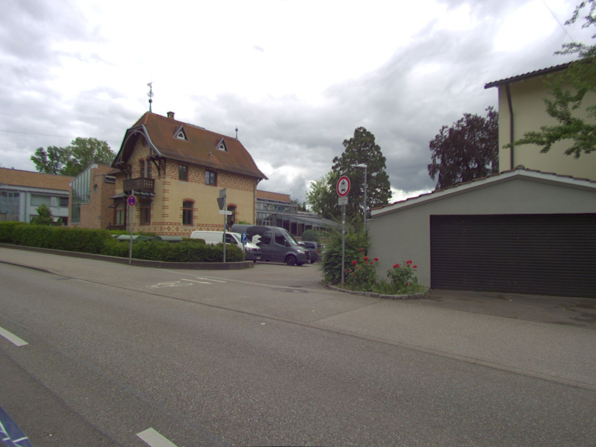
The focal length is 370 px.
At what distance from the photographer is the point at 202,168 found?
1256 inches

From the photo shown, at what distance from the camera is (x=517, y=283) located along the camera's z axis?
990 cm

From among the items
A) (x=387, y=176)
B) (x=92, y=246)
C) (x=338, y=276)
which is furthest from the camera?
(x=387, y=176)

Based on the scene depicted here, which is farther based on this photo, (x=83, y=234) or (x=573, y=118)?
(x=83, y=234)

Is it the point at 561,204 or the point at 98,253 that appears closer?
the point at 561,204

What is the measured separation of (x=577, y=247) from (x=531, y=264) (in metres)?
1.09

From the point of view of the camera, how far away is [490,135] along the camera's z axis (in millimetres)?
50718

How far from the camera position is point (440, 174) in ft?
158

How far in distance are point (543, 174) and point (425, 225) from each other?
305 centimetres

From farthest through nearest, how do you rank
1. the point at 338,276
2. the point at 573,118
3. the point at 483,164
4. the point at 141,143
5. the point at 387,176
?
1. the point at 387,176
2. the point at 483,164
3. the point at 141,143
4. the point at 573,118
5. the point at 338,276

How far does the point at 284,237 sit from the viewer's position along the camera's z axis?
968 inches

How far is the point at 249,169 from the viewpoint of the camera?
35856mm

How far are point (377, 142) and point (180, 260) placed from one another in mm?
58476

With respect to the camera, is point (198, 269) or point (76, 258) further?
point (76, 258)

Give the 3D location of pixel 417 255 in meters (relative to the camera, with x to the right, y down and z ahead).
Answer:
(3.31, 0.86, 10.46)

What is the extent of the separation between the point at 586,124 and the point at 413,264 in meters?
8.76

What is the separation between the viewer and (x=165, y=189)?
94.7 feet

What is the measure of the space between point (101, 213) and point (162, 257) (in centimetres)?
2766

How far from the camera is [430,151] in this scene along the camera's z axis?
54.1 metres

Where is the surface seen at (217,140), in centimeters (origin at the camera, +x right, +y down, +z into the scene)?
(-784, -784, 3567)

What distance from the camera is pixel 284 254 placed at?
974 inches

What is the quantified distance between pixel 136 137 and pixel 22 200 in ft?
105

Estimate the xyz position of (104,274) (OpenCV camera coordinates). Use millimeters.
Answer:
(-5745, 1465, 10815)
